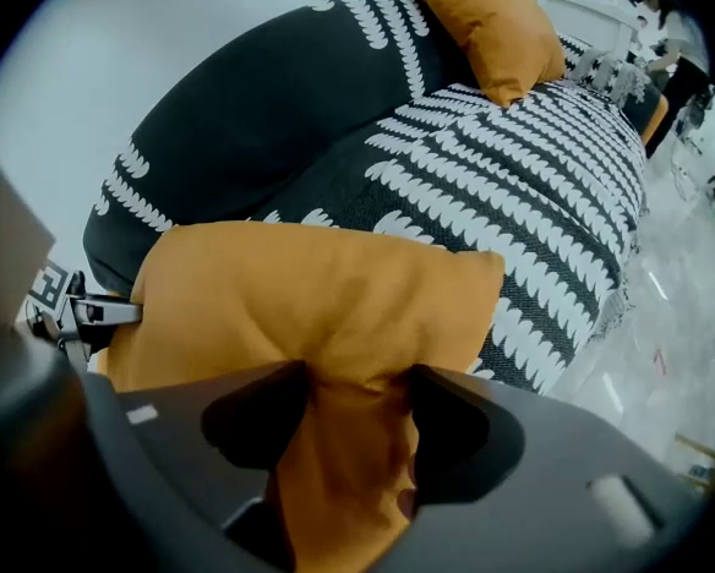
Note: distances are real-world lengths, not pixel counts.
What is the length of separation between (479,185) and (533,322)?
0.172 m

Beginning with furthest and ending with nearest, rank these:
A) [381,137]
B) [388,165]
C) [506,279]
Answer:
1. [381,137]
2. [388,165]
3. [506,279]

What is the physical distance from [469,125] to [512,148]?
0.094m

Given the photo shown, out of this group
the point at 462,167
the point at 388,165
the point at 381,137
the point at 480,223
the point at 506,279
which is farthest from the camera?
the point at 381,137

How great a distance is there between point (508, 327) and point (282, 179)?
1.462 feet

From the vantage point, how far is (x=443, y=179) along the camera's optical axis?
0.682 ft

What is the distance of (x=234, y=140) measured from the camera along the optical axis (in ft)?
0.820

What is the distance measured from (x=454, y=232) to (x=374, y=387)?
0.171 meters

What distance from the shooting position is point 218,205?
1.024 ft

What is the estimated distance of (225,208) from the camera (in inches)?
12.78

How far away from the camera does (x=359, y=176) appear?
0.266 meters

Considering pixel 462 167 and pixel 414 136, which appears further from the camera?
pixel 414 136

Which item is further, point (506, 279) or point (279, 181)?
point (279, 181)

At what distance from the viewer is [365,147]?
0.300m

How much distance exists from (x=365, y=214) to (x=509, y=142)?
10.16 inches

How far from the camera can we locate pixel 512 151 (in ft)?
0.596

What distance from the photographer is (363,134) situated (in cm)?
33.0

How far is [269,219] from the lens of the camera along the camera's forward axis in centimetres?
31.4

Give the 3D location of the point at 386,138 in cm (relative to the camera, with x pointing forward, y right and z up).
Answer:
(29.3, 5.3, 28.1)

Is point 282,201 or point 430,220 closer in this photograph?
point 430,220

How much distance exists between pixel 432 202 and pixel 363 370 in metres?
0.201

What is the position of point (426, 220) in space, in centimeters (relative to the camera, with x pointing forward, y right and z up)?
(19.5, 7.8, 7.4)

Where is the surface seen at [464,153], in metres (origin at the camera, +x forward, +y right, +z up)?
(0.214, 0.158, 0.197)
